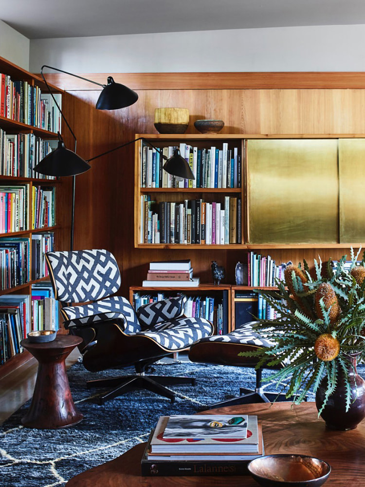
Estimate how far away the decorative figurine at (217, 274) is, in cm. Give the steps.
Opposite edges: (215, 261), (218, 284)
Physical size ≈ 18.9 cm
Size in pixels = √((218 - 215)² + (284 - 261)²) = 23 px
Focal length ≈ 540 px
Distance = focal length × physical size / size in pixels = 540 × 18.9 / 23 = 443.7 cm
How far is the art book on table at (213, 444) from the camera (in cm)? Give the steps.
Opposite edges: (152, 435), (261, 434)
Physical size ≈ 27.8 cm
Size in pixels = √((261 - 152)² + (435 - 434)²) = 109 px
Distance = focal length × physical size / size in pixels = 540 × 27.8 / 109 = 137.7 cm
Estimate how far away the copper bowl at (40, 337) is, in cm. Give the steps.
Opposite edges: (27, 337), (56, 335)
Physical size ≈ 15.6 cm
Size in pixels = √((56 - 27)² + (337 - 335)²) = 29 px
Distance = focal length × physical size / size in pixels = 540 × 15.6 / 29 = 290.5 cm
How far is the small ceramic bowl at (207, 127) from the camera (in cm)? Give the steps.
Opposite edges: (194, 126), (224, 125)
Physical size ≈ 23.8 cm
Size in pixels = √((224 - 194)² + (126 - 125)²) = 30 px
Distance = focal length × physical size / size in pixels = 540 × 23.8 / 30 = 428.4 cm
